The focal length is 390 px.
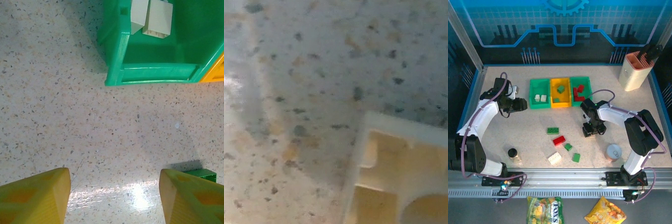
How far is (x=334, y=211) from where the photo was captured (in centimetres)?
9.7

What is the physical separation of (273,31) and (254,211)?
1.87 inches

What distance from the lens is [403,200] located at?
0.067 metres

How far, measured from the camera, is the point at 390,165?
6.9cm

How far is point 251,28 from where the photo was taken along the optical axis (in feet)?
0.256

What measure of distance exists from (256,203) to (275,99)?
3.0 cm

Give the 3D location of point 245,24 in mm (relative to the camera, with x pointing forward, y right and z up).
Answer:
(78, -17, 17)

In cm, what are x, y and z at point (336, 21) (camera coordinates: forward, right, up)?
(7.5, 0.0, 1.7)

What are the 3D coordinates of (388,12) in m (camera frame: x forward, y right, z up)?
(0.073, 0.010, 0.019)

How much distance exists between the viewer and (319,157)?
90mm

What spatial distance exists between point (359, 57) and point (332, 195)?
36mm

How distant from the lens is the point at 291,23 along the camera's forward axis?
76 millimetres

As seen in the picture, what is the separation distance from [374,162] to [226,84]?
0.120ft

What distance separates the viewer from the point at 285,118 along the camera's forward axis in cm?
8.6

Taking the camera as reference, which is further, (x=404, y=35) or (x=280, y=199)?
(x=280, y=199)

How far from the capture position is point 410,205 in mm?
68

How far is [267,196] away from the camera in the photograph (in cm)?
9.8

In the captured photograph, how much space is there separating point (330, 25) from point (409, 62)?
17 millimetres

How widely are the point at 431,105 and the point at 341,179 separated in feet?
0.093
